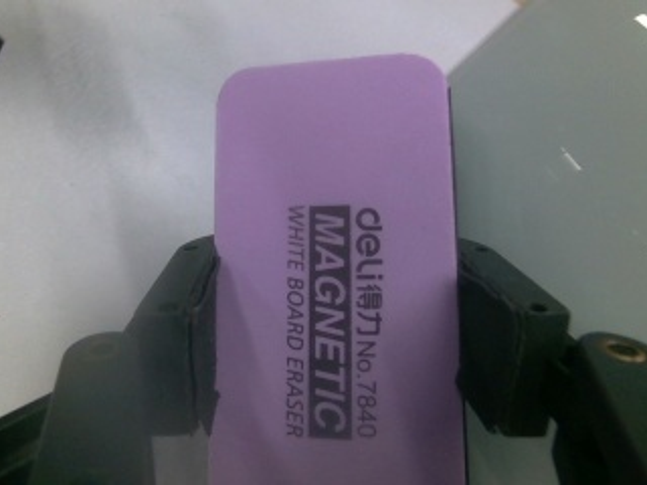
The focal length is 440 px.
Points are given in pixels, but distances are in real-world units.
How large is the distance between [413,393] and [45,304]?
0.11 meters

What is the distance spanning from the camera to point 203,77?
0.21 m

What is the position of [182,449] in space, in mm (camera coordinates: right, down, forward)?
(-38, 57, 117)

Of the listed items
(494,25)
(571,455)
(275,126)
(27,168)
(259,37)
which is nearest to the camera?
(571,455)

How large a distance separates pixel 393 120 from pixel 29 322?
11.6cm

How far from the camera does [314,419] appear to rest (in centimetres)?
7.5

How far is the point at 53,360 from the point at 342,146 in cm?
10.2

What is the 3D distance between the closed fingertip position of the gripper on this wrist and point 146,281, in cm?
6.6

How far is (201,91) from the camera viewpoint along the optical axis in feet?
0.65

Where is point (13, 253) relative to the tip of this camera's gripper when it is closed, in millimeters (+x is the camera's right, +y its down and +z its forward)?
(-98, -3, 18)

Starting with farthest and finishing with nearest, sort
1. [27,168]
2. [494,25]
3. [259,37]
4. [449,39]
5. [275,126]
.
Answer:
[494,25] > [449,39] > [259,37] > [27,168] > [275,126]

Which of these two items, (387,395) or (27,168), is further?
(27,168)

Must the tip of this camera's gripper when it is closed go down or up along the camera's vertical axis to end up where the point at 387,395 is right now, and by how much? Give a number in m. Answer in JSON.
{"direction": "down", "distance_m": 0.019}

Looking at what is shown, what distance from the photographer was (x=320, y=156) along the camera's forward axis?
0.274 feet

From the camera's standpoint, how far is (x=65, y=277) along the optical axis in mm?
133

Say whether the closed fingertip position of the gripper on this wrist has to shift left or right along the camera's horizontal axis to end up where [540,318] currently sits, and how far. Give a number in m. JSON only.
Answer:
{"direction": "right", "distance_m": 0.032}

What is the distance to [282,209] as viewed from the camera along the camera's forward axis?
0.271ft

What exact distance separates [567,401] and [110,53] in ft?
0.70

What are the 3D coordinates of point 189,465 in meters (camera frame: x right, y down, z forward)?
(-0.037, 0.061, 0.116)

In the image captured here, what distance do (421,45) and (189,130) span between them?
7.34 inches

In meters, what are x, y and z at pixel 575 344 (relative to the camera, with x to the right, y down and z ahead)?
(0.038, 0.015, 0.069)

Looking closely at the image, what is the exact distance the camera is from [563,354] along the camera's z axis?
69 mm

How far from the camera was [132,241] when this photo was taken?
0.15 m

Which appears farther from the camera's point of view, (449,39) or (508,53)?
(449,39)

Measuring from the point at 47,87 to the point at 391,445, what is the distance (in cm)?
18.4

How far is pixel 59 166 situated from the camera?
6.02 inches
